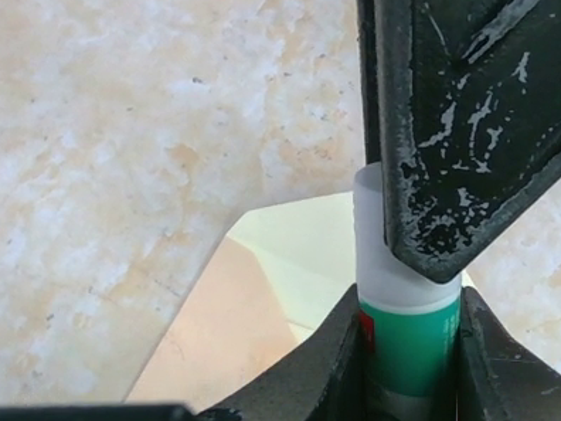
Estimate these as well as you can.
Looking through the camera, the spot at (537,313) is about 329 millimeters away.
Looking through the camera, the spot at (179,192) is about 368 millimeters away.
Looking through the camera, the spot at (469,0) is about 71 millimeters away.
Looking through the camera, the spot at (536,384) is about 84 millimeters away.
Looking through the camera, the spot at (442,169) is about 85 millimeters away.
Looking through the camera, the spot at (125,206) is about 364 millimeters away.
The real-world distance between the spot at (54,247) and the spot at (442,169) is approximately 302 millimeters.
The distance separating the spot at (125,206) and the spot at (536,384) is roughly 306 millimeters.
